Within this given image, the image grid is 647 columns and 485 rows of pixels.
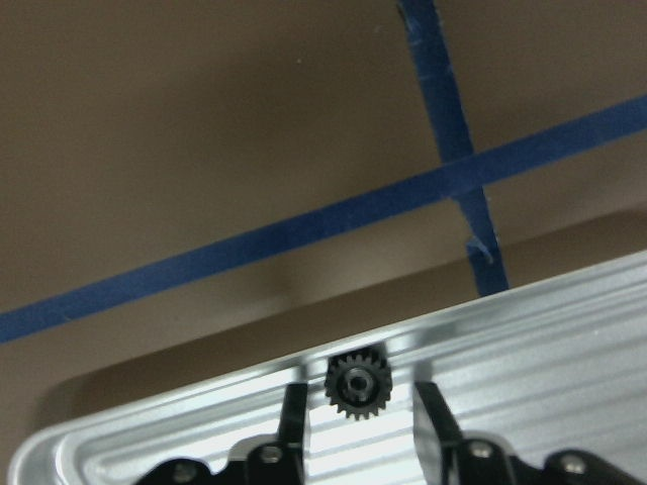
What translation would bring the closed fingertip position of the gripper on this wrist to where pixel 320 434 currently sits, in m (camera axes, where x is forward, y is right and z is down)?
(0.005, -0.013, 0.010)

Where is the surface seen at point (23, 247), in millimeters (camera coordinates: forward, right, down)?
(153, -99, 1)

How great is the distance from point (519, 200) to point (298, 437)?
0.094 meters

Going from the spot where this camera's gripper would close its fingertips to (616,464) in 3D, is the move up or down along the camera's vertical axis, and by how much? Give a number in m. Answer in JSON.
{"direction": "down", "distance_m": 0.020}

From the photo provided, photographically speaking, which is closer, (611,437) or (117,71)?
(117,71)

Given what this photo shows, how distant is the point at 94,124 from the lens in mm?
143

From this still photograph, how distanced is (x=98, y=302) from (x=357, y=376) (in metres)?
0.089

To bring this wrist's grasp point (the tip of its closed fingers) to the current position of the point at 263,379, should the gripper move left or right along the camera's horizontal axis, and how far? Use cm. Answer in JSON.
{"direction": "left", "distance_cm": 3.3}

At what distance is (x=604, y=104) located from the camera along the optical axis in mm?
136

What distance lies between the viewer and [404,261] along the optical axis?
0.149 m

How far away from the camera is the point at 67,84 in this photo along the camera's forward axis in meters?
0.140

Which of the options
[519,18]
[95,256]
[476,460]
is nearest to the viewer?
[476,460]

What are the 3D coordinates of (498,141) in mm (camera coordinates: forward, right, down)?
(139, 51, -30)

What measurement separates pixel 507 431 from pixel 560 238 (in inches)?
2.72

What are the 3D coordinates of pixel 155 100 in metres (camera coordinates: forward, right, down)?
(0.140, -0.051, -0.042)

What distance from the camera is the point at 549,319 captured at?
0.151 meters

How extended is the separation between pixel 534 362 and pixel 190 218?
121 millimetres

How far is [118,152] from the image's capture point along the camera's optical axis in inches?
5.69

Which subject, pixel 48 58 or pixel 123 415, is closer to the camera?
pixel 48 58

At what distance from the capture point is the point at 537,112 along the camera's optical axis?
13.7 centimetres

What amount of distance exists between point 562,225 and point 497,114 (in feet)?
0.131

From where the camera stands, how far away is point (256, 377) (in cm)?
15.8

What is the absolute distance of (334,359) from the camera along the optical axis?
14.9 centimetres

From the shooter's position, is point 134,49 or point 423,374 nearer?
point 134,49

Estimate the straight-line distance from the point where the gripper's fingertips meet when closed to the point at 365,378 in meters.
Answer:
0.019

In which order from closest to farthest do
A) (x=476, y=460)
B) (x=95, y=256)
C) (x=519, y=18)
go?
(x=476, y=460) < (x=519, y=18) < (x=95, y=256)

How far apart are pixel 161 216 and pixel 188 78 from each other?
0.142 feet
